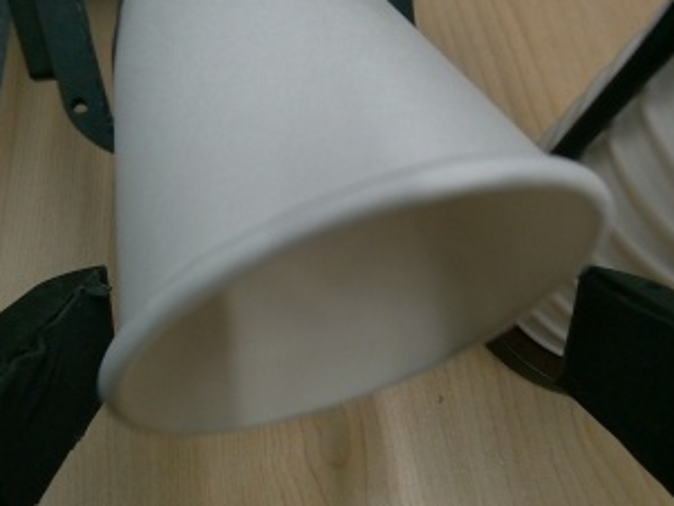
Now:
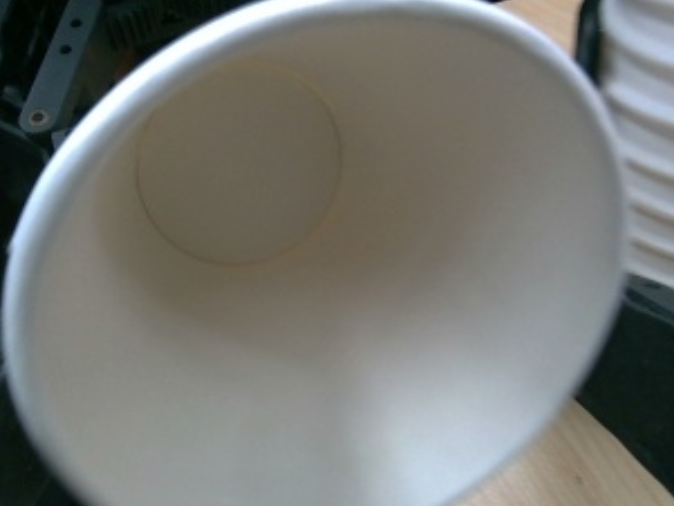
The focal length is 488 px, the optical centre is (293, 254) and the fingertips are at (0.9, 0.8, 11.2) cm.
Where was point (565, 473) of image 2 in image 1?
[431, 391]
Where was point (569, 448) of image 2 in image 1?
[443, 370]
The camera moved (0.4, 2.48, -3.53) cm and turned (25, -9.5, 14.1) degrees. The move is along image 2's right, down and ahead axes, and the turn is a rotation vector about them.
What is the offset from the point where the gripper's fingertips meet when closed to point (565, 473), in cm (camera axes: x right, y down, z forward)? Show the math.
Match in image 1: (431, 391)
Lens distortion: small
With the camera's turn undone = (431, 391) rotated by (-25, 9.5, -14.1) degrees = (647, 627)
Parallax in y = 627 − 473 = 154 px
Pixels from centre = 627 − 254 = 373 px
Depth = (focal length × move down − pixels from centre × move ahead) ÷ parallax = (488 × 2.48 − 373 × (-3.53)) ÷ 154 = (1210.24 − (-1316.69)) ÷ 154 = 2526.93 ÷ 154 = 16.4 cm
Right of the camera ≈ 9.3 cm
Down from the camera ≈ 7.5 cm
From the fingertips = (right, down, depth) − fingertips = (9.3, 7.5, 16.4) − (0.9, 0.8, 11.2) = (8.4, 6.7, 5.2) cm
Between the fingers? no
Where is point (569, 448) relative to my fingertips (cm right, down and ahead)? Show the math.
Match in image 1: (443, 370)
Lens distortion: small
With the camera's turn undone = (443, 370) rotated by (-25, 9.5, -14.1) degrees = (649, 590)
Parallax in y = 590 − 448 = 142 px
Pixels from centre = 590 − 254 = 336 px
Depth = (focal length × move down − pixels from centre × move ahead) ÷ parallax = (488 × 2.48 − 336 × (-3.53)) ÷ 142 = (1210.24 − (-1186.08)) ÷ 142 = 2396.32 ÷ 142 = 16.9 cm
Right of the camera ≈ 9.7 cm
Down from the camera ≈ 6.8 cm
From the fingertips = (right, down, depth) − fingertips = (9.7, 6.8, 16.9) − (0.9, 0.8, 11.2) = (8.8, 6.0, 5.7) cm
Between the fingers? no
